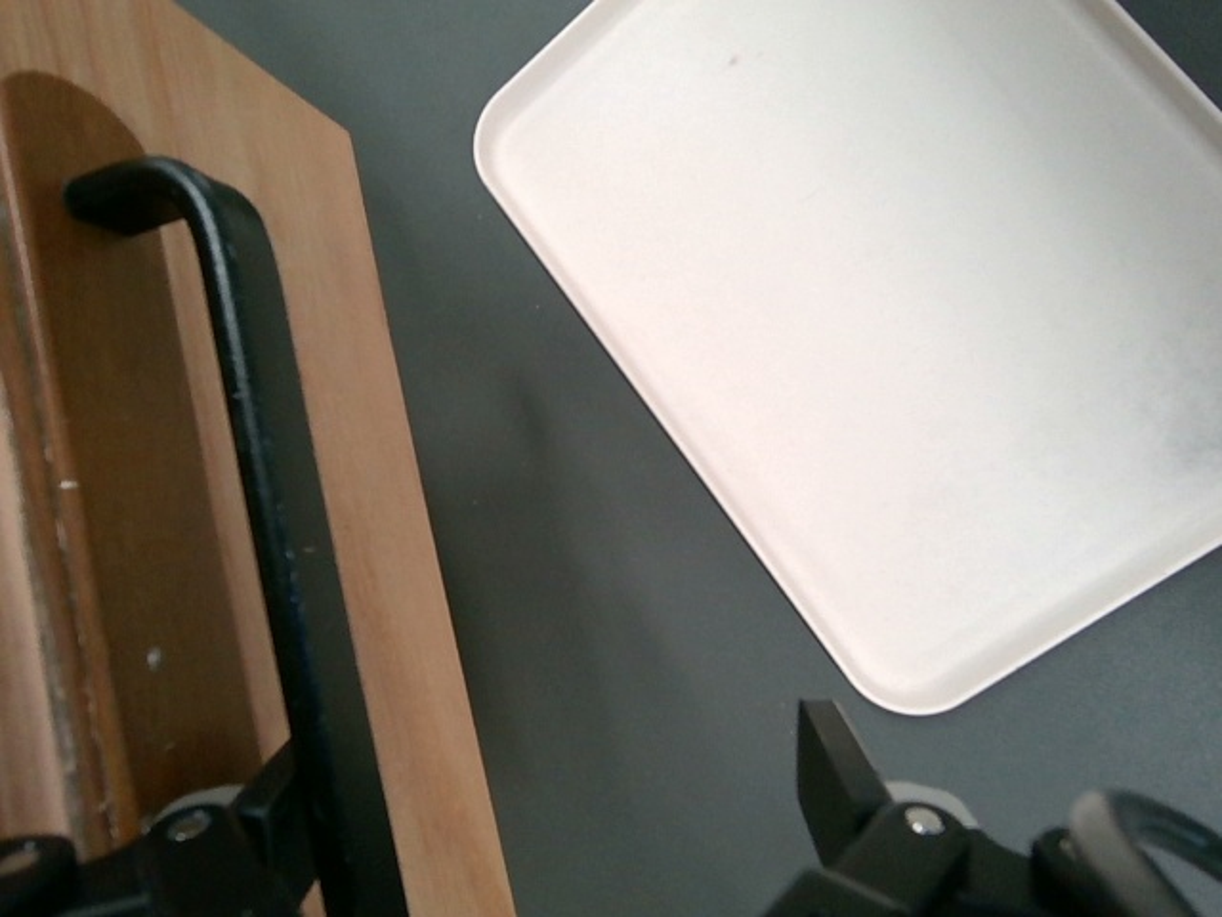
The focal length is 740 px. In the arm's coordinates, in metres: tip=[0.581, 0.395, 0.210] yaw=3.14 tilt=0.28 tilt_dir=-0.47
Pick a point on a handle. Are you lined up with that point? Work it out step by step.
Handle: pixel (138, 195)
Going straight down, the gripper lands at: (716, 559)
Offset right in the picture ≈ -0.071 m
Offset up in the picture ≈ 0.105 m
Picture right, in the arm's axes = (cos(yaw), sin(yaw)) = (cos(3.14), sin(3.14)) = (-1.000, 0.002)
Picture up, in the arm's axes = (-sin(yaw), cos(yaw)) = (-0.002, -1.000)
Move = offset right × picture right + offset up × picture up = -0.071 × (-1.000, 0.002) + 0.105 × (-0.002, -1.000) = (0.071, -0.105) m
Goal = tip + move = (0.581, 0.395) + (0.071, -0.105) = (0.652, 0.290) m
Length of the move = √(0.071² + (-0.105)²) = 0.127 m
Lined up (within 0.02 m)? 0.127 ≥ 0.02, so no
